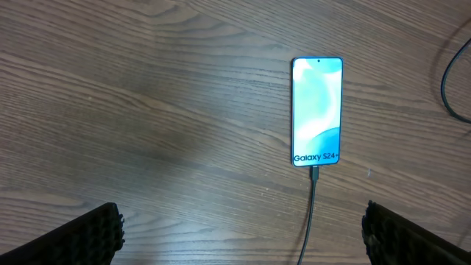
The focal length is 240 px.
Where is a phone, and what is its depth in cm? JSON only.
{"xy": [318, 71], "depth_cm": 33.5}
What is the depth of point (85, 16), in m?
0.287
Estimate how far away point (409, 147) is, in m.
0.390
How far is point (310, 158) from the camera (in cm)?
35.6
